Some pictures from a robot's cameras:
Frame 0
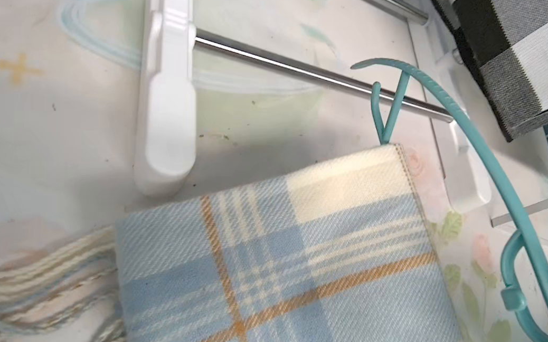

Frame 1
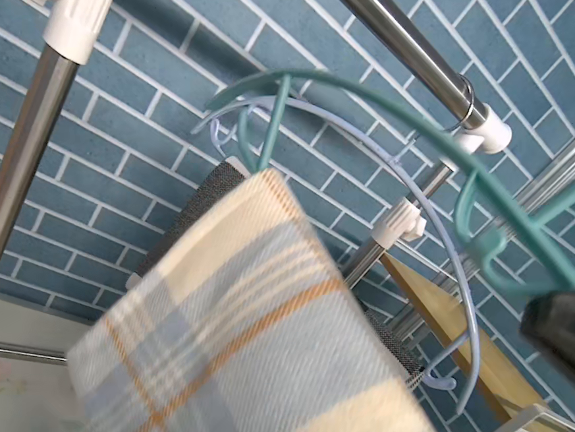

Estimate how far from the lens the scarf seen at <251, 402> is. That's 21.6 centimetres.
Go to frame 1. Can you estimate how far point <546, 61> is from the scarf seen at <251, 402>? I get 68.4 centimetres.
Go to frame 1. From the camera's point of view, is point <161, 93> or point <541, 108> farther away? point <541, 108>
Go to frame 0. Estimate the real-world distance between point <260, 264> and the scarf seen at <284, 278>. That's roughly 1.6 centimetres.
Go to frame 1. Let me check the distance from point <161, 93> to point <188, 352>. Somewhere around 36.6 centimetres.
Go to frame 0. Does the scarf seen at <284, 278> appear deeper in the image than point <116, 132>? Nope
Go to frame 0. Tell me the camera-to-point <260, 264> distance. Roughly 21.3 centimetres from the viewpoint.
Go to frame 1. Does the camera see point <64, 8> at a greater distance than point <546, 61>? Nope
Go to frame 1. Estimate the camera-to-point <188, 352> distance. Looks like 24.0 centimetres.
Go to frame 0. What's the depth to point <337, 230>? Around 21.7 centimetres.
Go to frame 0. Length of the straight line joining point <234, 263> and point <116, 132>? Approximately 13.7 centimetres.
